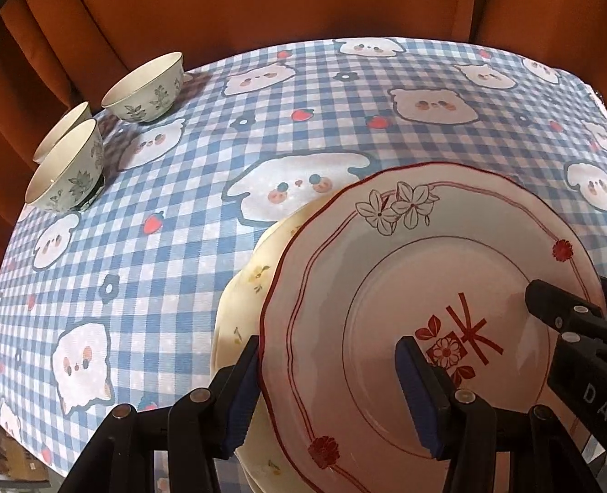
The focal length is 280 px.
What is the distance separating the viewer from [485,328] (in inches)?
4.45

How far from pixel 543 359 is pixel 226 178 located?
266 mm

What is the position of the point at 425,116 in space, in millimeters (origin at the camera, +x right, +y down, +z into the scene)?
(123, -138, 251)

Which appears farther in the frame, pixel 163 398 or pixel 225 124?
pixel 225 124

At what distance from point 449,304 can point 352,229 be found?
6.1 cm

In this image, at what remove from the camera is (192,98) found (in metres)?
0.340

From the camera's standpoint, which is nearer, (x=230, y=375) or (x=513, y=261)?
(x=230, y=375)

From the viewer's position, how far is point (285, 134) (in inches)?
10.16

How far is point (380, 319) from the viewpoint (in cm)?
12.3

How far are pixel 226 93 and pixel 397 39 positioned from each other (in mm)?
282

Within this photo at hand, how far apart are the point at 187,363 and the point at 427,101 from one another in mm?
338

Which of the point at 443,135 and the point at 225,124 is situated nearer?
the point at 443,135

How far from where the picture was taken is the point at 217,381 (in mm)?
83

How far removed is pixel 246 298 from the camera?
13.8cm

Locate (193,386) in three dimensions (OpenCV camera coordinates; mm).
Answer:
(-74, 89, 158)

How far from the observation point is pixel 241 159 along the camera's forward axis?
0.811 ft

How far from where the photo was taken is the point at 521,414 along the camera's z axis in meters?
0.055

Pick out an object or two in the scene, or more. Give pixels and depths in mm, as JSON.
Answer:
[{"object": "yellow plate", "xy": [247, 296], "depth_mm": 138}, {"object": "checked tablecloth", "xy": [181, 241], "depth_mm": 214}]
